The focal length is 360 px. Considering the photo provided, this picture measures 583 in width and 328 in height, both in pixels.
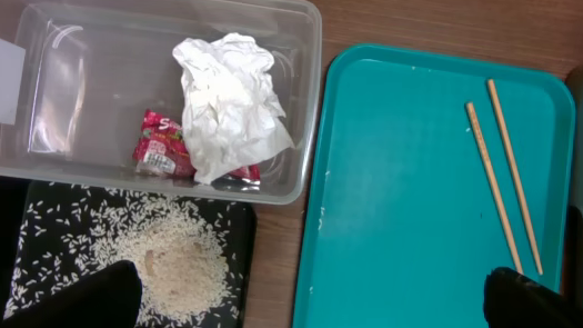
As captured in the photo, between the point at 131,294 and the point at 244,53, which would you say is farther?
the point at 244,53

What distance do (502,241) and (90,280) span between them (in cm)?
45.1

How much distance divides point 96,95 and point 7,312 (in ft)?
0.83

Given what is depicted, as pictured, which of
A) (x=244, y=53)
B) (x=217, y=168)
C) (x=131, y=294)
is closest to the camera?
(x=131, y=294)

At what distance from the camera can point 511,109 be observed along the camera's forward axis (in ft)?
1.38

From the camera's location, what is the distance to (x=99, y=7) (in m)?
0.40

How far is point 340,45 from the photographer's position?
1.396 ft

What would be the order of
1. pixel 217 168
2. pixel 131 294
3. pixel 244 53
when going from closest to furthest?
pixel 131 294
pixel 217 168
pixel 244 53

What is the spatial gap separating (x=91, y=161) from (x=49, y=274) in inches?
5.10

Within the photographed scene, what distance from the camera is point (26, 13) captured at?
393mm

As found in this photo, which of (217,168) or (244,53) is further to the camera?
(244,53)

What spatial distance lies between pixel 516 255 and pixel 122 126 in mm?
480

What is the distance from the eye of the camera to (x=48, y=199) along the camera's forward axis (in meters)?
0.41

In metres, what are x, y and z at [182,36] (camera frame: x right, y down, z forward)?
(-0.125, -0.147, 0.419)

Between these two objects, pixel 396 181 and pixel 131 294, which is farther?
pixel 396 181

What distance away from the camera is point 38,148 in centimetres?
41.0

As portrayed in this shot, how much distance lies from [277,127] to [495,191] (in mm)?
269

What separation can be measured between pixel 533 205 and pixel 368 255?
0.21 meters

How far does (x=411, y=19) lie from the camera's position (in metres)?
0.43

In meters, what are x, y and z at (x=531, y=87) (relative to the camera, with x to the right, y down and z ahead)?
(0.295, -0.094, 0.420)

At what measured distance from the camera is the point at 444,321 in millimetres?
413

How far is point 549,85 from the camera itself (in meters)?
0.41

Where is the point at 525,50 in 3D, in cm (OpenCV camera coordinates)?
(29.3, -14.1, 42.5)
